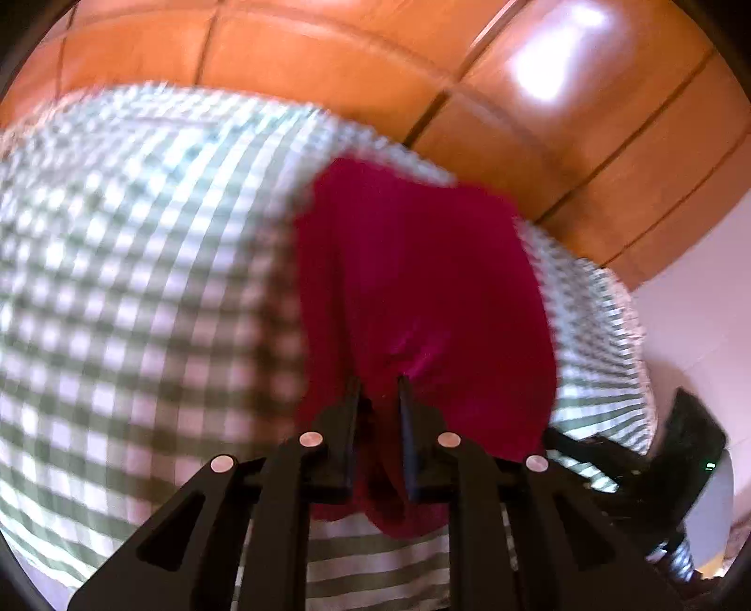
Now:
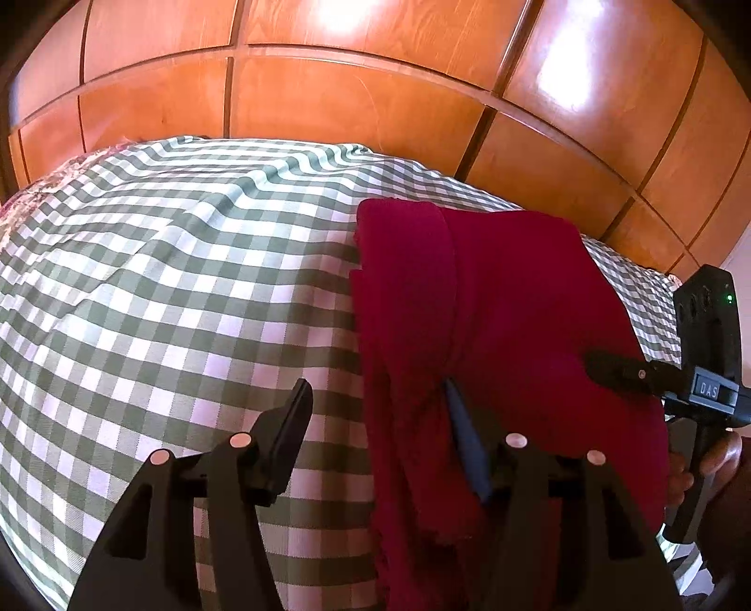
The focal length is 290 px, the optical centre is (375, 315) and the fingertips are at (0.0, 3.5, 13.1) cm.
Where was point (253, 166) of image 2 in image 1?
[219, 118]
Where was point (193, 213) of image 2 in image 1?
[162, 157]
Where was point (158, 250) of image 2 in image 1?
[130, 190]
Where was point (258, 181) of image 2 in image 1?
[223, 132]
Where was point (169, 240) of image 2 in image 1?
[140, 181]
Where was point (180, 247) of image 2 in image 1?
[149, 188]
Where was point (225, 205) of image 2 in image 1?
[191, 152]
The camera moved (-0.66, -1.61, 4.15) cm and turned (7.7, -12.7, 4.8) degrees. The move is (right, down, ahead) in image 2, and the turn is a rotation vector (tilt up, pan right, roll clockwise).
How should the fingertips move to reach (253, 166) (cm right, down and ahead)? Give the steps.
In image 1: (219, 118)
Lens distortion: too large to triangulate
Depth by eye ~ 25.6 cm
Right of the camera ~ -12.9 cm
Down from the camera ~ -15.7 cm
Offset = (right, down, depth) - fingertips = (-12.9, -15.7, 25.6) - (0.0, 3.5, 13.1) = (-12.9, -19.2, 12.5) cm
If I closed now, would that point be between the fingertips? no
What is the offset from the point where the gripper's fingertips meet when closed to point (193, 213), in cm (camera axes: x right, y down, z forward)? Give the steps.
In image 1: (162, 157)
Lens distortion: too large to triangulate
Depth by eye ~ 17.8 cm
Right of the camera ~ -13.9 cm
Down from the camera ~ -7.8 cm
Offset = (right, down, depth) - fingertips = (-13.9, -7.8, 17.8) - (0.0, 3.5, 13.1) = (-13.9, -11.3, 4.7) cm
If I closed now, would that point be between the fingertips? no
